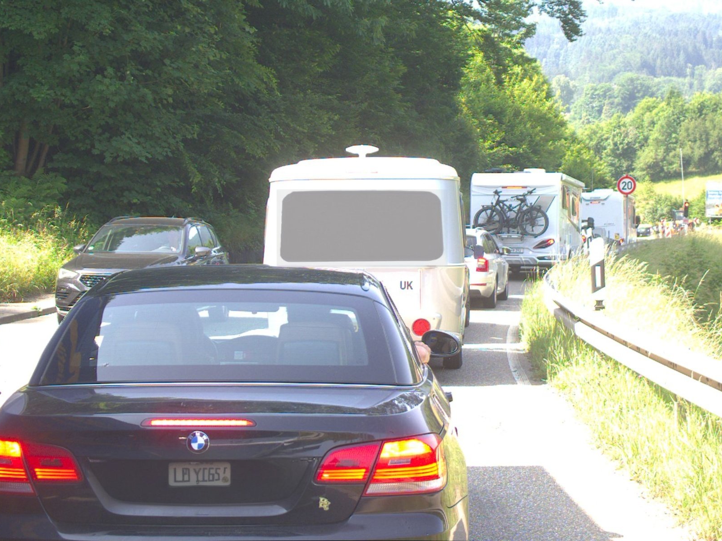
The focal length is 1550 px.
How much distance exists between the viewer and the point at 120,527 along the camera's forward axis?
4.73 meters

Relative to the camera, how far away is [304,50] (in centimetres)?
4416

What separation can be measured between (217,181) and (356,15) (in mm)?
8137

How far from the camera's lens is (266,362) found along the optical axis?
24.4ft

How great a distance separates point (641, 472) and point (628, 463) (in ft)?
2.16

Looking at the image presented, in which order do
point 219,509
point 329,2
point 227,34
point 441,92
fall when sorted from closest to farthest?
1. point 219,509
2. point 227,34
3. point 329,2
4. point 441,92

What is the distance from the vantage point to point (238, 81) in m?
39.7

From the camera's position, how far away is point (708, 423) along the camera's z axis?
9.45 metres

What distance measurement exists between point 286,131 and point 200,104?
3555 mm

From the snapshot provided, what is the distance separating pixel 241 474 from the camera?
15.5 ft

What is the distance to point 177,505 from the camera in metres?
4.70

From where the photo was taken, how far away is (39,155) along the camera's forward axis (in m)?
36.3

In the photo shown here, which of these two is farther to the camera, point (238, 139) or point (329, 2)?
point (329, 2)

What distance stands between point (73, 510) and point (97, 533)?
4.0 inches

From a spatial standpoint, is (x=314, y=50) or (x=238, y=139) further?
(x=314, y=50)

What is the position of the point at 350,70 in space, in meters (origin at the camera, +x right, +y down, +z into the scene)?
(-0.34, -6.42, 49.91)

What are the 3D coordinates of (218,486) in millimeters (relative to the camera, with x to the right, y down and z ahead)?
(-433, 655, 4700)

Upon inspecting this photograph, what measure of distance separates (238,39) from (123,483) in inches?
1366

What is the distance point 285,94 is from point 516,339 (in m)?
22.6

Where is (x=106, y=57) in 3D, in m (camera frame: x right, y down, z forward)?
(-5.65, -4.70, 34.27)

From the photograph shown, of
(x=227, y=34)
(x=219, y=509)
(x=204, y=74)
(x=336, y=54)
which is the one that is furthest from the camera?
(x=336, y=54)

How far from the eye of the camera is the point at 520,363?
1738cm

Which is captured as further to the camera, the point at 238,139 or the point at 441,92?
the point at 441,92
